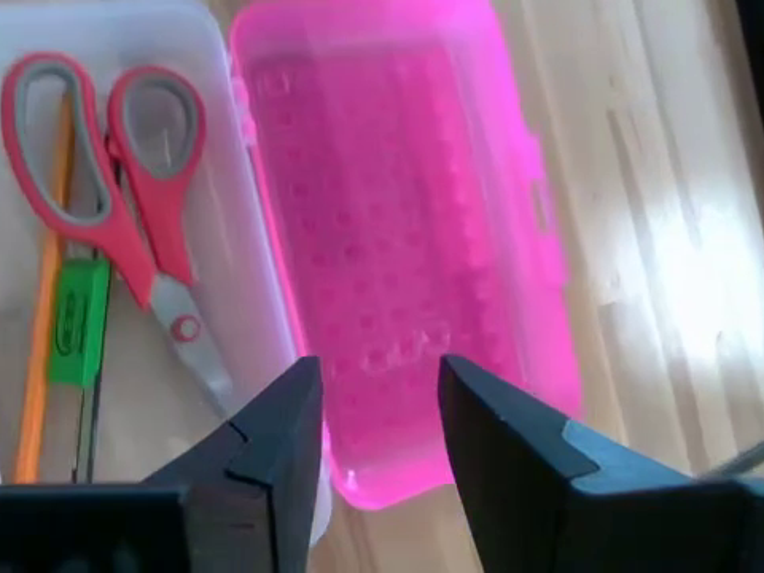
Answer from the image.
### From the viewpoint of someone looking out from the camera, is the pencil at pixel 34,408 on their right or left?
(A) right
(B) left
B

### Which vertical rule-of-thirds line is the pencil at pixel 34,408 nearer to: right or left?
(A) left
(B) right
A

